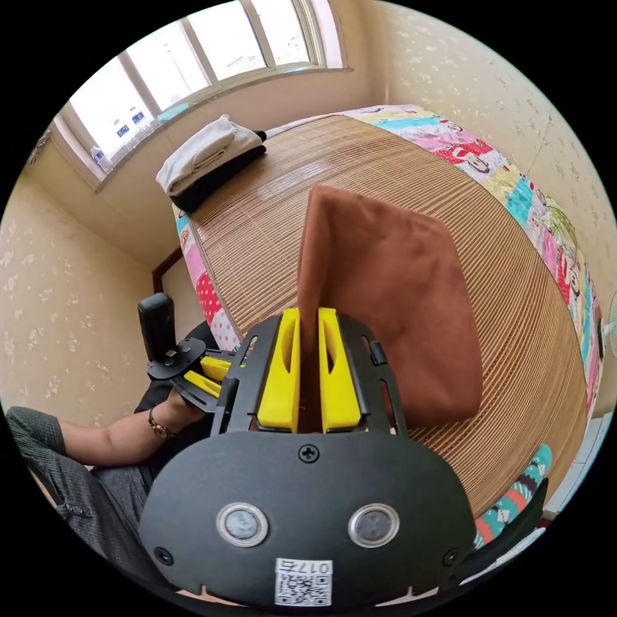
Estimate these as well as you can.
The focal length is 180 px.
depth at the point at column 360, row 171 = 395 mm
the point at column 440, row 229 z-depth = 259 mm
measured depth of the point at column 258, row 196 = 416 mm
